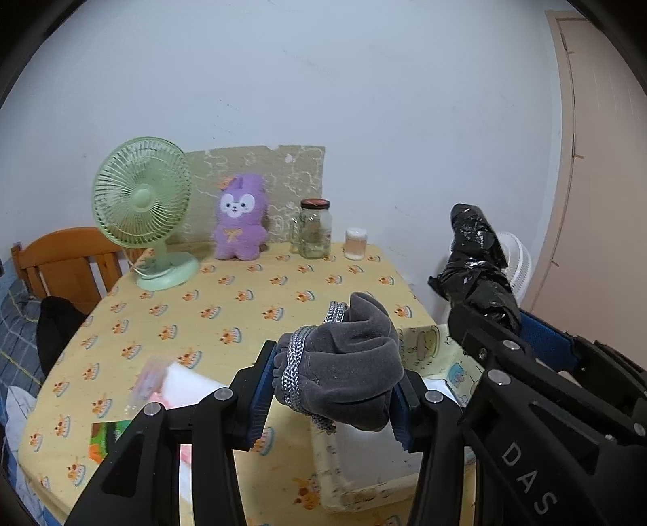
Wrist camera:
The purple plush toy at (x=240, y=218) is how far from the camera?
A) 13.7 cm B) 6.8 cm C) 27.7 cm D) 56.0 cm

D) 56.0 cm

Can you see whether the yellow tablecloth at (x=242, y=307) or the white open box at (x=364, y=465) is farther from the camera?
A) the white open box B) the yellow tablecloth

B) the yellow tablecloth

